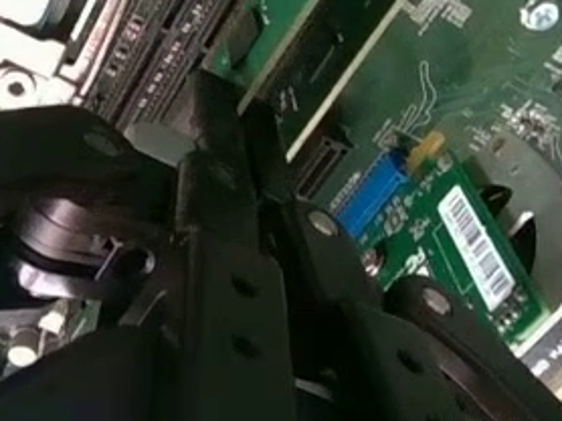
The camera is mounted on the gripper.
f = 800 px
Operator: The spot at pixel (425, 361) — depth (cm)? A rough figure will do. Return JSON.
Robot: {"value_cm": 10}
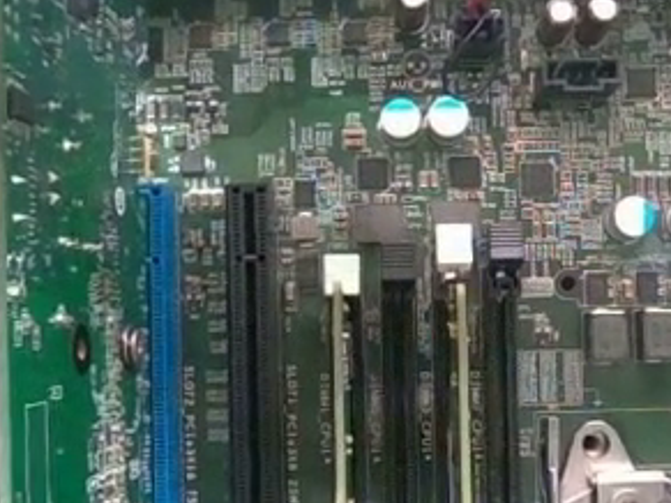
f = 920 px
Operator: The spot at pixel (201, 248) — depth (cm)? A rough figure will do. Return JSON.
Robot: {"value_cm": 19}
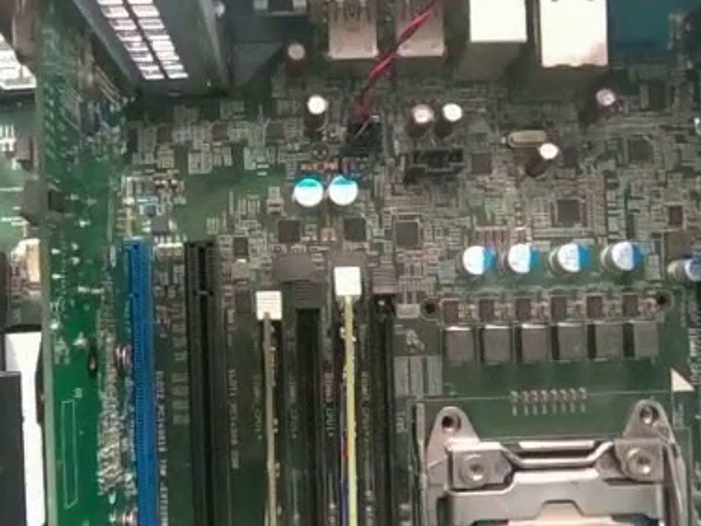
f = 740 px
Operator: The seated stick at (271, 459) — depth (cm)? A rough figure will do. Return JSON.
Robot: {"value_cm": 17}
